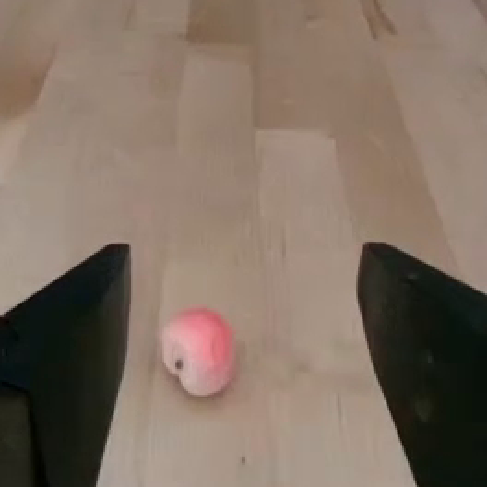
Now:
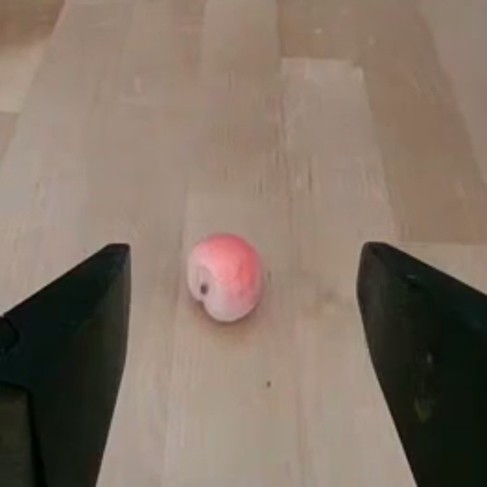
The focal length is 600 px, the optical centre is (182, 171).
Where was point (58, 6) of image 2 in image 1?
[40, 80]
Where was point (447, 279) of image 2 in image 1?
on the gripper
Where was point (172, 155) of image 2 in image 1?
[150, 228]
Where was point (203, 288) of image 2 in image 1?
[179, 363]
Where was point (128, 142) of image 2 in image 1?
[107, 215]
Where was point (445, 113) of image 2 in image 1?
[412, 181]
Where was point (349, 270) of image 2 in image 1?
[322, 341]
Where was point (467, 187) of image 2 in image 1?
[435, 255]
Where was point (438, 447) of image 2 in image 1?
on the gripper
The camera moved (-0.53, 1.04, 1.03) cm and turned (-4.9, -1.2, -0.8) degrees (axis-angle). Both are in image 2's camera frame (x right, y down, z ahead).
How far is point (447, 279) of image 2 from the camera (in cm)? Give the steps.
Same point in image 1: it moves with the camera, so can't triangulate
Depth ~ 8.8 cm
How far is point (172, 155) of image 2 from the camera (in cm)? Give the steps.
Same point in image 1: (150, 228)
Lens distortion: small
With the camera's turn undone = (150, 228) rotated by (4.9, 1.2, 0.8) degrees = (162, 176)
Shift in y = 176 - 155 = 21 px
Pixels from centre = 176 - 171 = 5 px
Depth = (focal length * move down - pixels from centre * move ahead) / shift = (600 * 1.04 - 5 * 1.03) / 21 = (624 - 5.15) / 21 = 618.85 / 21 = 29.5 cm
